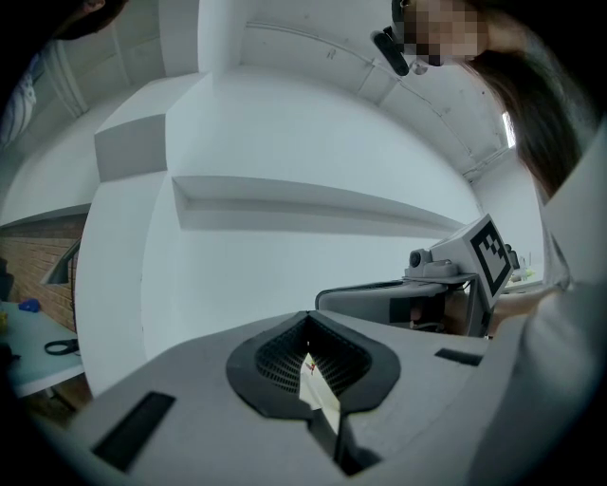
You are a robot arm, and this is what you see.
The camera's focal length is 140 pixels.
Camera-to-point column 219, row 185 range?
49.5 cm

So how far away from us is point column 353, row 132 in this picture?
81.8 cm

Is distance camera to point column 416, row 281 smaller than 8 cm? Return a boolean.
False

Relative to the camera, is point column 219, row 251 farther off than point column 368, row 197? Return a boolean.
False

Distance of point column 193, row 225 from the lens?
51.7 cm

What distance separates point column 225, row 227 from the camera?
56.0 cm

